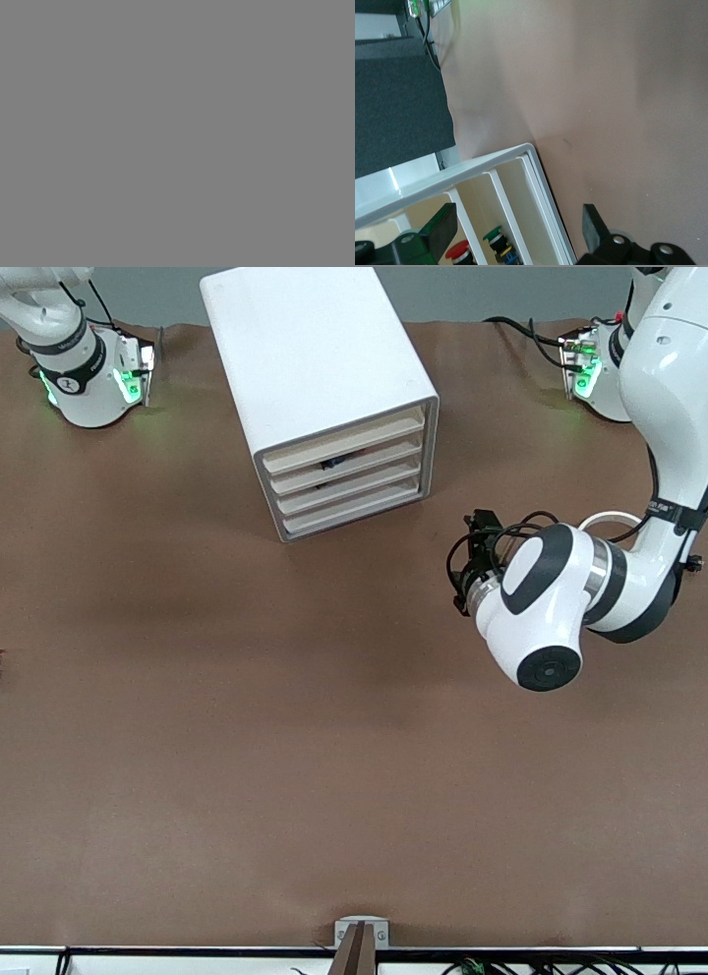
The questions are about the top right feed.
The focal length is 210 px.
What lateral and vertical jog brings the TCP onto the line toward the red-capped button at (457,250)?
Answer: left by 10.3 cm, down by 12.5 cm
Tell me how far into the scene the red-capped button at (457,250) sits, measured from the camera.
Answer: approximately 31.9 cm
